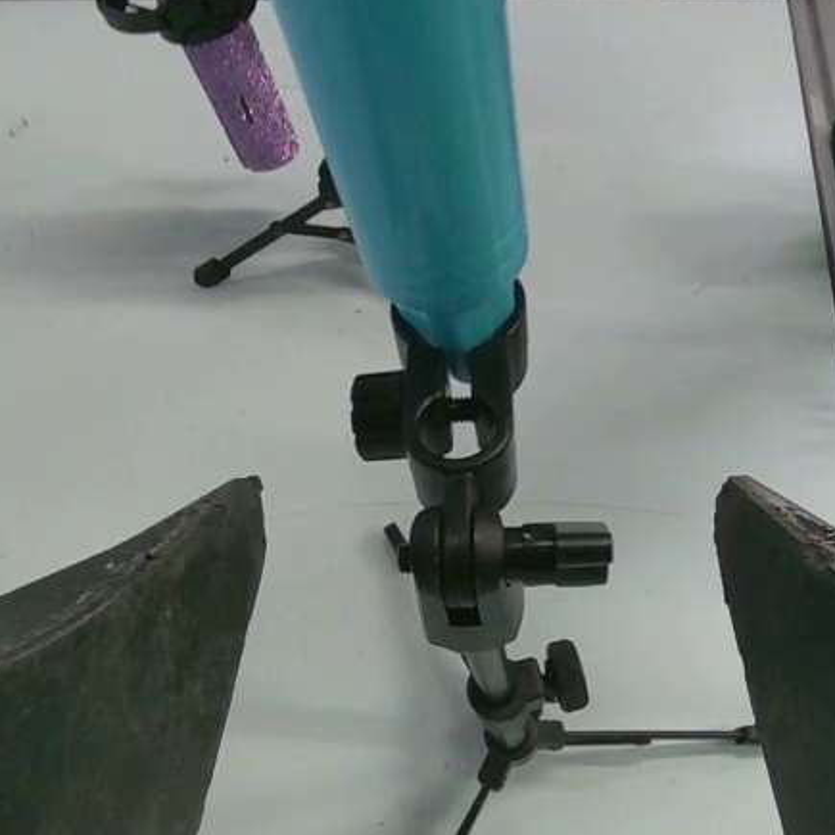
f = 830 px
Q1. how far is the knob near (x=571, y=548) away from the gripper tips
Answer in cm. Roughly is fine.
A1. 2cm

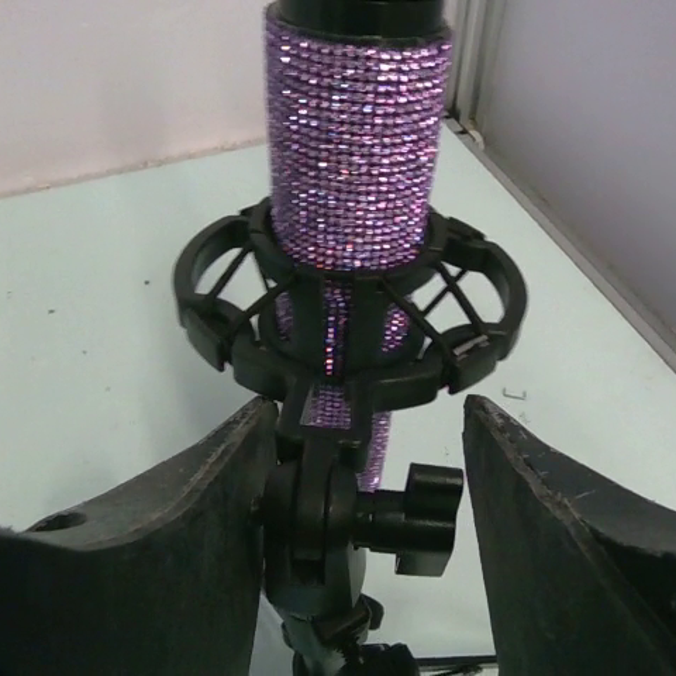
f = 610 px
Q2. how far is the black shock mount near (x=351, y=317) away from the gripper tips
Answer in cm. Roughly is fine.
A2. 2cm

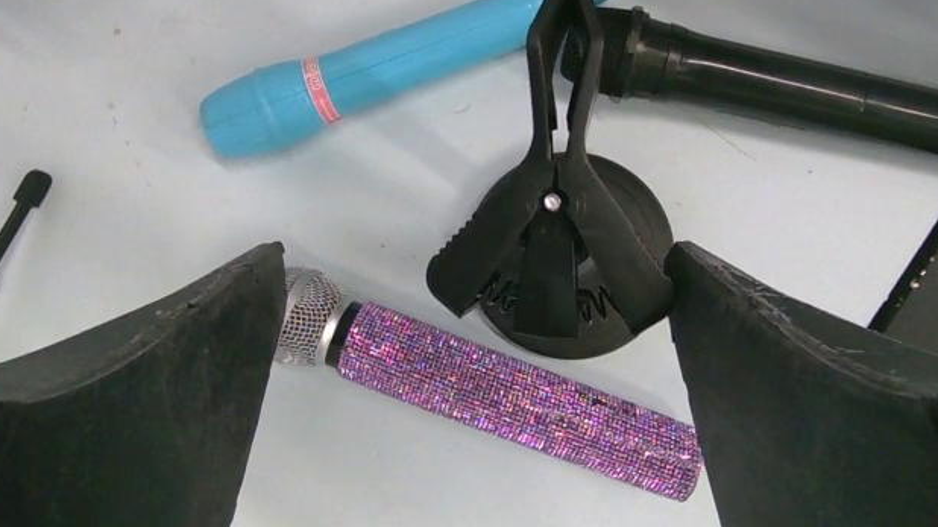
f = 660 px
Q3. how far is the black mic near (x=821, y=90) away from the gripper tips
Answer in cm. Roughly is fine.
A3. 25cm

